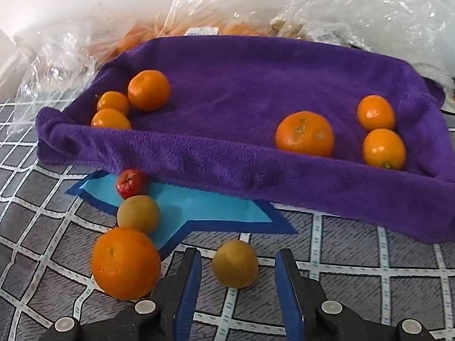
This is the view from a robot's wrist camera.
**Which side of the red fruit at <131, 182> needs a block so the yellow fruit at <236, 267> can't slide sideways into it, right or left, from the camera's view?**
Right

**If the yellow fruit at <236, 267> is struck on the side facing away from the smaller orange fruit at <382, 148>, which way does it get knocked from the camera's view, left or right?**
Right

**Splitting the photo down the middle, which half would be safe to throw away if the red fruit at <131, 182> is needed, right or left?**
Right

